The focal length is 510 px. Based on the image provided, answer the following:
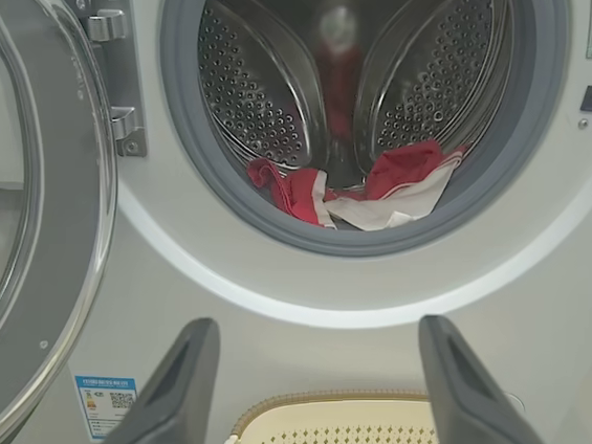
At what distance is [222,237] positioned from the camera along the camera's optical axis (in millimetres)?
469

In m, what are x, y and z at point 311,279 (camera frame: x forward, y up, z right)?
(0.490, -0.056, 0.015)

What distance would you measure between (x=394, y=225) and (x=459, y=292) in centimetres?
9.4

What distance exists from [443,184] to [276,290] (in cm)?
18.8

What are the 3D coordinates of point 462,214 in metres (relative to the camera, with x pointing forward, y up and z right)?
(0.462, 0.006, 0.150)

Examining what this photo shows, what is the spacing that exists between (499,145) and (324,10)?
1.127ft

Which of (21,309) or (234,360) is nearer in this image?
(21,309)

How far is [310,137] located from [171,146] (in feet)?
1.147

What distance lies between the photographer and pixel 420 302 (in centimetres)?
49.2

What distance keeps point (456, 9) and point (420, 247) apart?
1.263 ft

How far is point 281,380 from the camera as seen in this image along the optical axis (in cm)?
52.9

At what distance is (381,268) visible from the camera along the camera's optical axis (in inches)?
19.15

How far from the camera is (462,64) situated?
71.0 centimetres

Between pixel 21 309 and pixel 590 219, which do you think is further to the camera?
pixel 590 219

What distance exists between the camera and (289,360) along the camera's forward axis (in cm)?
51.9

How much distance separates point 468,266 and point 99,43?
36.3 centimetres

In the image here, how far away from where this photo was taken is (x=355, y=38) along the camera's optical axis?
70.0cm

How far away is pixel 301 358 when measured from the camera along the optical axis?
519mm

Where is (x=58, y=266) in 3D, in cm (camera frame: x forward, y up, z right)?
(29.8, -2.6, -13.8)

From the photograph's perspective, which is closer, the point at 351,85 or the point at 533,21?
the point at 533,21

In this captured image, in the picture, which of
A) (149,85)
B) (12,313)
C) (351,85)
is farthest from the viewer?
(351,85)

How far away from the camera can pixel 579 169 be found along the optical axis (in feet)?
1.426

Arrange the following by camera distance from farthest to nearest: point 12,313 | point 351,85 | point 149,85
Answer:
point 351,85 → point 149,85 → point 12,313
